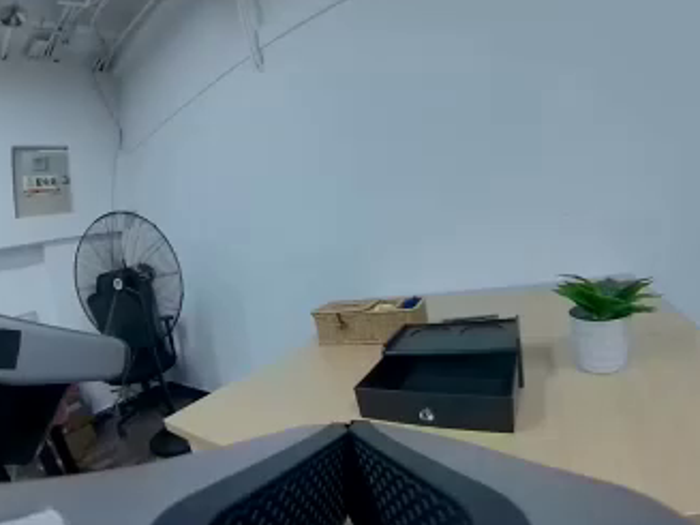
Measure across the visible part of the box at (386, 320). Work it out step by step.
Real size ≈ 30.2 cm
Endpoints: (316, 325), (427, 318)
Size in pixels = √((427 − 316)² + (325 − 318)²) = 111 px
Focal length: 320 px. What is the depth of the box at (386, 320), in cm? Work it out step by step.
Depth = focal length × real size / size in pixels = 320 × 30.2 / 111 = 87.1 cm
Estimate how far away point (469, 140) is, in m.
1.10
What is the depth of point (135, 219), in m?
1.64
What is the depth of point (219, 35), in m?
1.59
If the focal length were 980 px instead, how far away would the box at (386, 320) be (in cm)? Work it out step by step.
Depth = focal length × real size / size in pixels = 980 × 30.2 / 111 = 266.6 cm
